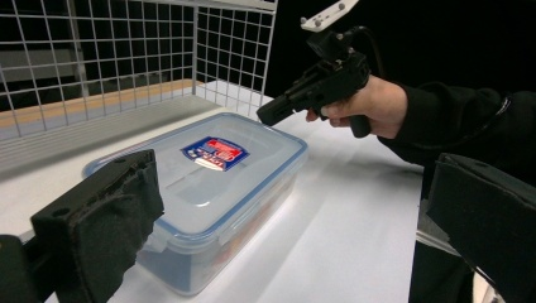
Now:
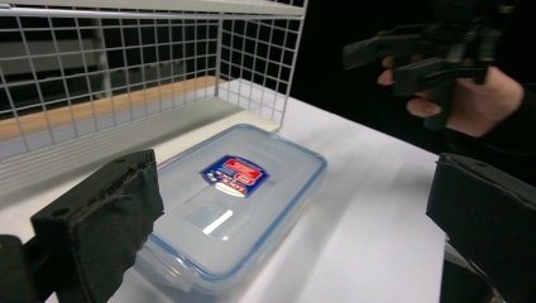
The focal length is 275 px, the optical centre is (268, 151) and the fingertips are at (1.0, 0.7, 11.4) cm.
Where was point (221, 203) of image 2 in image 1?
[200, 175]
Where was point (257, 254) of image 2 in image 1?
[232, 218]
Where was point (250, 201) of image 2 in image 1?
[229, 174]
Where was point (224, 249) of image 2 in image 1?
[200, 213]
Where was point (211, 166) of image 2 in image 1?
[192, 144]
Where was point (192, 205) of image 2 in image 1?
[171, 175]
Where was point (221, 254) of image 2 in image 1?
[197, 217]
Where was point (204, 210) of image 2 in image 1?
[182, 180]
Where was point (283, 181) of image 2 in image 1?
[263, 159]
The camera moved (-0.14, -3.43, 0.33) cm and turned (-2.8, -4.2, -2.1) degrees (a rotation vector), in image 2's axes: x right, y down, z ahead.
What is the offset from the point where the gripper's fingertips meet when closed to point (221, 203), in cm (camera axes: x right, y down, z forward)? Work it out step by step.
In image 1: (200, 175)
Lens distortion: small
With the camera's turn undone = (200, 175) rotated by (2.8, 4.2, 2.1) degrees = (221, 159)
Parallax in y = 159 - 203 = -44 px
Pixels from centre = 159 - 151 = 8 px
Depth = (focal length * move down - pixels from centre * move ahead) / parallax = (275 * (-3.43) - 8 * 0.33) / (-44) = (-943.25 - 2.64) / (-44) = -945.89 / (-44) = 21.5 cm
Right of the camera = (x - centre x) * depth / focal length = (221 - 268) * 21.5 / 275 = -3.7 cm
Down from the camera = (y - centre y) * depth / focal length = (203 - 151) * 21.5 / 275 = 4.1 cm
From the fingertips = (right, down, depth) - fingertips = (-3.7, 4.1, 21.5) - (1.0, 0.7, 11.4) = (-4.7, 3.4, 10.1) cm
If I closed now, would that point be between the fingertips? no
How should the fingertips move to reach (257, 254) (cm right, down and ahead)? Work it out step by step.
In image 1: (232, 218)
Lens distortion: small
With the camera's turn undone = (232, 218) rotated by (2.8, 4.2, 2.1) degrees = (250, 203)
Parallax in y = 203 - 254 = -51 px
Pixels from centre = 203 - 151 = 52 px
Depth = (focal length * move down - pixels from centre * move ahead) / parallax = (275 * (-3.43) - 52 * 0.33) / (-51) = (-943.25 - 17.16) / (-51) = -960.41 / (-51) = 18.8 cm
Right of the camera = (x - centre x) * depth / focal length = (257 - 268) * 18.8 / 275 = -0.8 cm
Down from the camera = (y - centre y) * depth / focal length = (254 - 151) * 18.8 / 275 = 7.0 cm
From the fingertips = (right, down, depth) - fingertips = (-0.8, 7.0, 18.8) - (1.0, 0.7, 11.4) = (-1.8, 6.3, 7.4) cm
If I closed now, would that point be between the fingertips? no
